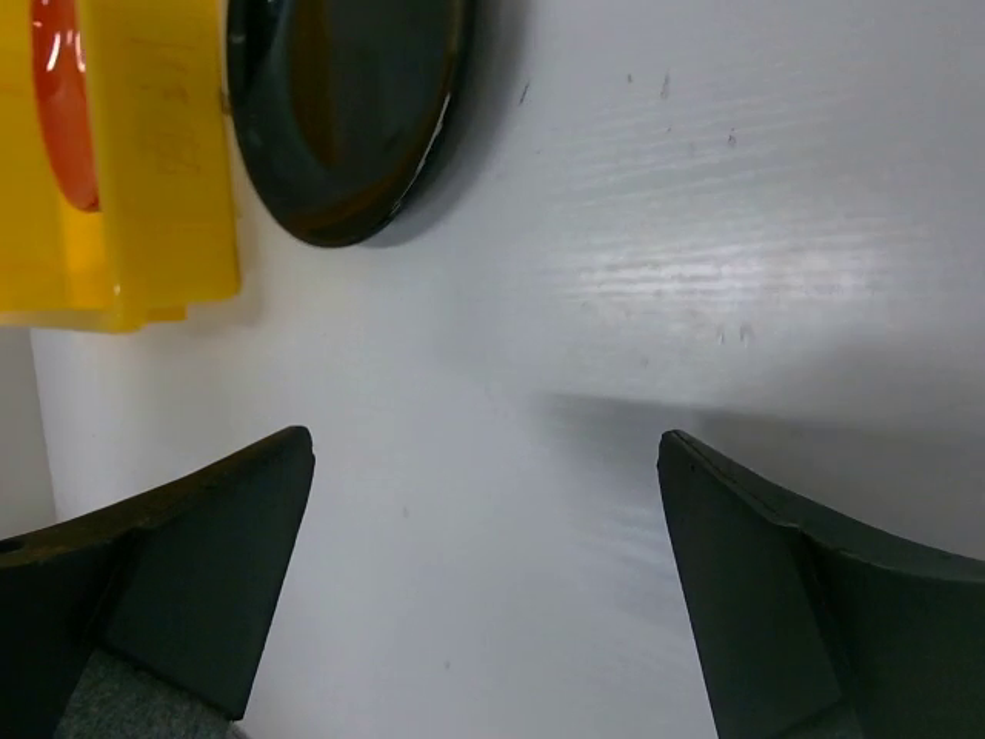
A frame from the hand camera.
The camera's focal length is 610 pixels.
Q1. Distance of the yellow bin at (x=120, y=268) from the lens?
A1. 26.5 cm

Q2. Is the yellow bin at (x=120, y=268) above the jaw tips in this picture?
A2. yes

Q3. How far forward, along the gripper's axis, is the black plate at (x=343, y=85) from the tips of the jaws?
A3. 14.8 cm

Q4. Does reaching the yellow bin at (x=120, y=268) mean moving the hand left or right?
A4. left

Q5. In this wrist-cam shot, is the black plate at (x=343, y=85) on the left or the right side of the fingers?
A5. left

